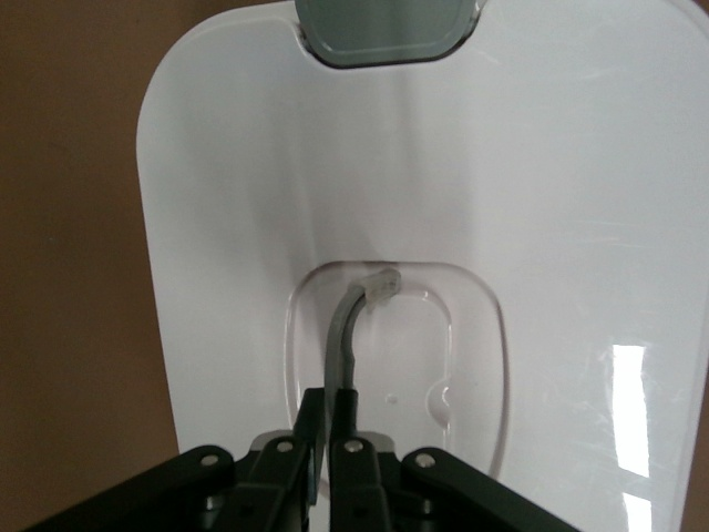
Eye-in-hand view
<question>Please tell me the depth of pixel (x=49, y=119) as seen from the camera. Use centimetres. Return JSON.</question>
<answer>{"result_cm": 32.4}</answer>
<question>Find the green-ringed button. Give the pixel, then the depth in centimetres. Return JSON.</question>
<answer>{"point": null, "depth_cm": null}</answer>
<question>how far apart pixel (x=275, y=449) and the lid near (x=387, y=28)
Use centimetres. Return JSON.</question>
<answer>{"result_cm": 20.0}</answer>
